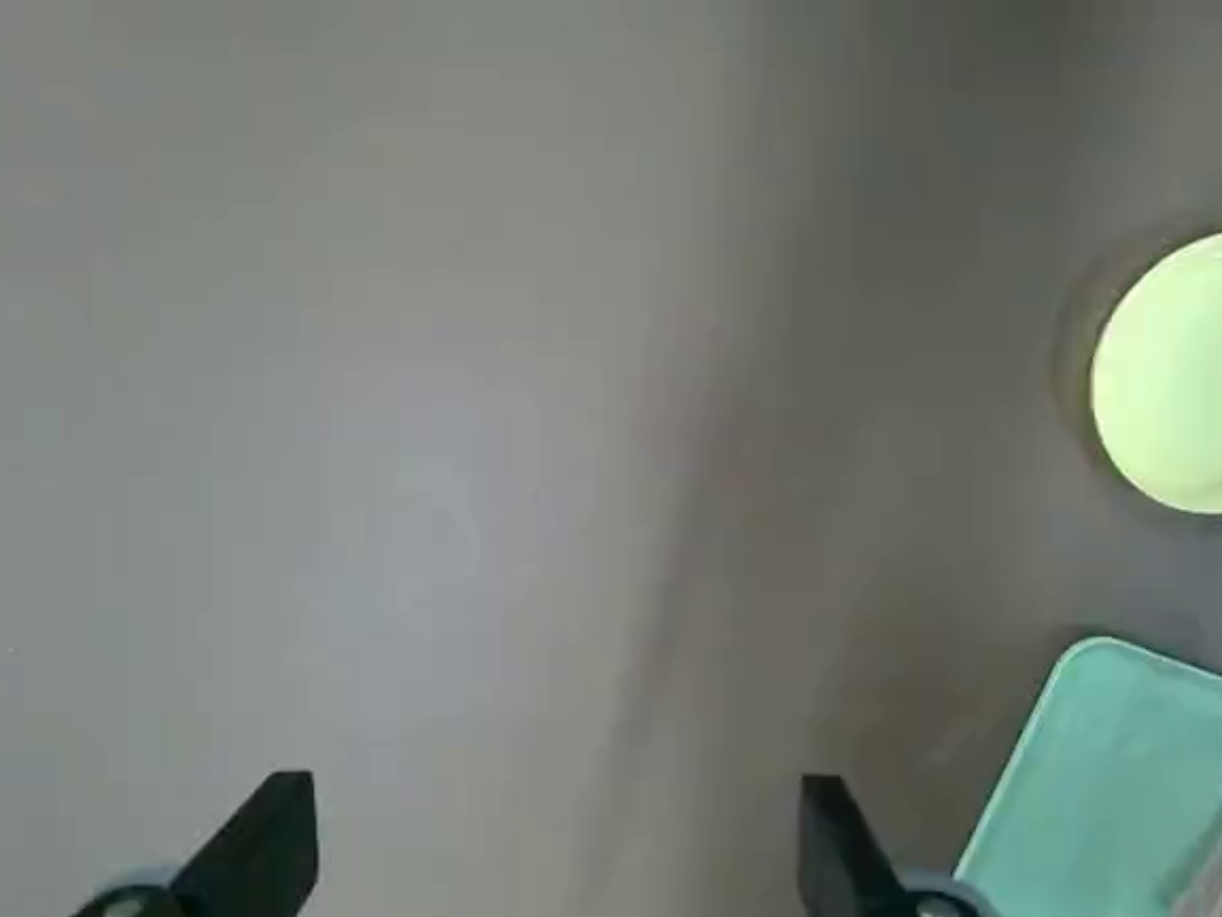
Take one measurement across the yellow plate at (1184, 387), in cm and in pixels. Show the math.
Actual size: about 17.5 cm
Edges: (1185, 247), (1185, 508)
Size in the image = 508 - 247 = 261 px
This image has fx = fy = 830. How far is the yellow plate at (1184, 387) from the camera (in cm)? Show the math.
Depth = focal length * actual size / size in the image = 830 * 17.5 / 261 = 55.7 cm
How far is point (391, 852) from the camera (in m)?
0.622
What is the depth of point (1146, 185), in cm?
54.0
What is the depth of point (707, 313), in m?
0.553
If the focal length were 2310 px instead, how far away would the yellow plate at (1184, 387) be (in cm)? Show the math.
Depth = focal length * actual size / size in the image = 2310 * 17.5 / 261 = 154.9 cm
